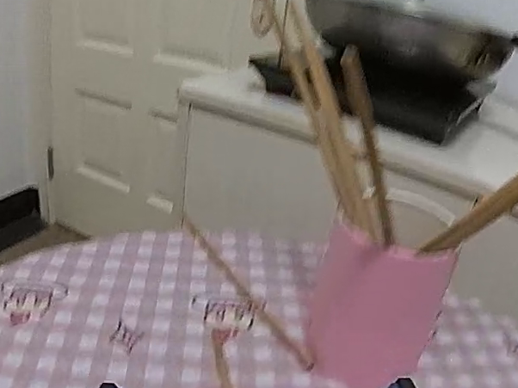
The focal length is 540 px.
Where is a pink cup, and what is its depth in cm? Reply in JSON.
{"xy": [379, 298], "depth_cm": 30.4}
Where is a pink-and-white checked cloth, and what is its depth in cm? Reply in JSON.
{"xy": [15, 348], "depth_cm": 33.4}
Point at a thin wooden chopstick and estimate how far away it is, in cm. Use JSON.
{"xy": [278, 329], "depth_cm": 38.7}
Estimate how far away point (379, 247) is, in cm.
28.9
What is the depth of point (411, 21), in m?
0.581
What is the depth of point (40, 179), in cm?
176.1
